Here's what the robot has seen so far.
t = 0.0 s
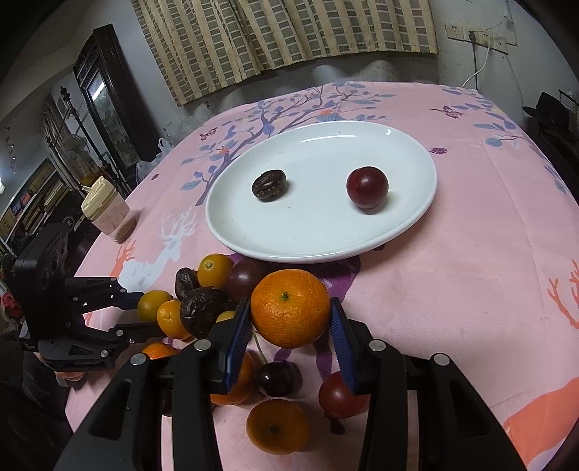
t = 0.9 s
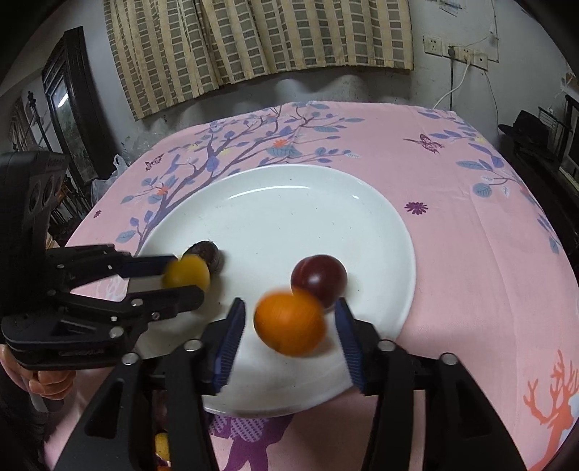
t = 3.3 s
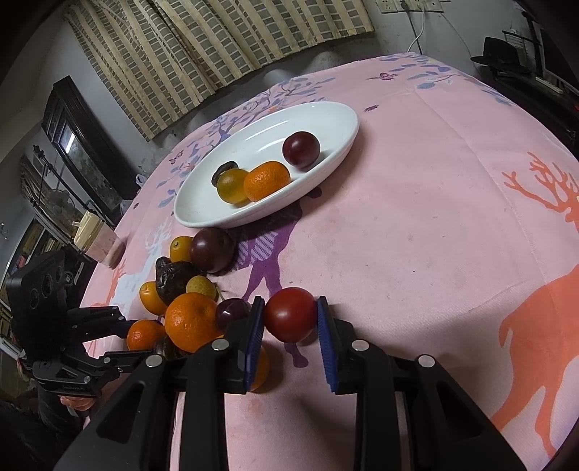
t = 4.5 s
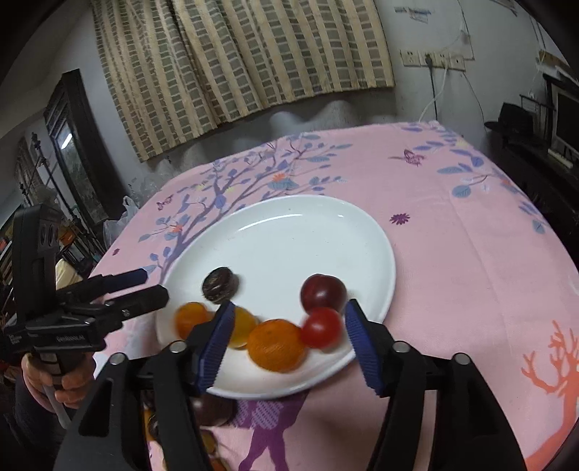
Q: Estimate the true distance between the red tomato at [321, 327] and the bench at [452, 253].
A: Somewhere around 16.0 cm.
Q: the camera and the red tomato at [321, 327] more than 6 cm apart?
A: yes
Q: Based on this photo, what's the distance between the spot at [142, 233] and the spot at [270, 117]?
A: The distance is about 79.7 cm.
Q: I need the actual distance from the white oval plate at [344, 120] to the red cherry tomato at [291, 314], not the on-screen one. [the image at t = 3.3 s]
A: Somewhere around 23.0 cm.
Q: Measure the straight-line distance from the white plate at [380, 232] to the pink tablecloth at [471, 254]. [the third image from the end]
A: The distance is about 9.7 cm.
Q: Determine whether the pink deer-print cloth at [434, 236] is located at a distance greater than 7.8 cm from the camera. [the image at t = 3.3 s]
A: yes
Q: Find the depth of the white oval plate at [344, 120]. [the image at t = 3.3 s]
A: Roughly 23.1 cm from the viewpoint.
